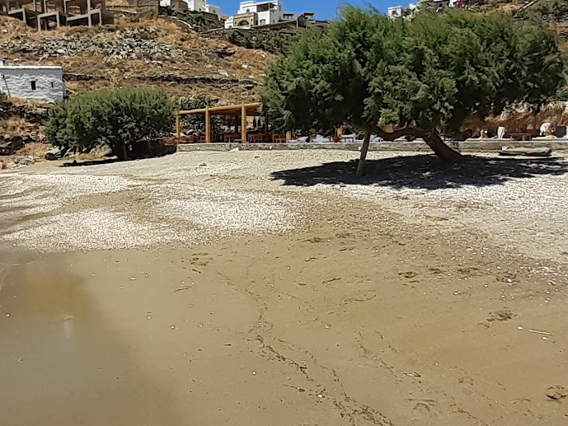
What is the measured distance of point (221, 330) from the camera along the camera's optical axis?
6.21 meters

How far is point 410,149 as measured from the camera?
2238 centimetres

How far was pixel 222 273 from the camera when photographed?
829 centimetres

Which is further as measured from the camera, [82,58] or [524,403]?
[82,58]

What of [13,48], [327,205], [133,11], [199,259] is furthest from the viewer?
[133,11]

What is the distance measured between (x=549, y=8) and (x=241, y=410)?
54.0 feet

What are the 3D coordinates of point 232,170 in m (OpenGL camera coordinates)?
(-2.10, 1.69, -21.50)

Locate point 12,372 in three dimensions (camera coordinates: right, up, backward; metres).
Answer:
(-2.76, -1.62, -5.31)

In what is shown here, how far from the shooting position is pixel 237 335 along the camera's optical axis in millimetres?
6062

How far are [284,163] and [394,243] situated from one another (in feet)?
43.3

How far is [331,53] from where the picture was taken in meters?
15.6

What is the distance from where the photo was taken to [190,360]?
5.52 metres

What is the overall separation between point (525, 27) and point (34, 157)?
105 ft

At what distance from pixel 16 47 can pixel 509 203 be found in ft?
194

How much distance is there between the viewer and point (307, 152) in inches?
986

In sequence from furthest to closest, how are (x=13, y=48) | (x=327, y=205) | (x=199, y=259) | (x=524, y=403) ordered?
(x=13, y=48), (x=327, y=205), (x=199, y=259), (x=524, y=403)

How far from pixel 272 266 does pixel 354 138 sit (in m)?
18.5

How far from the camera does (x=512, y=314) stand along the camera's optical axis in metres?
6.33

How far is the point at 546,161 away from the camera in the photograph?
1780 cm

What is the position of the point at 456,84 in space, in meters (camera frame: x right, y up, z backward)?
(4.22, 3.29, -14.78)

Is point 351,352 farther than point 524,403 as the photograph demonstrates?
Yes

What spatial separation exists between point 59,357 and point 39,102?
4263 centimetres

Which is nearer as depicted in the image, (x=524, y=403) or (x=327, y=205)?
(x=524, y=403)
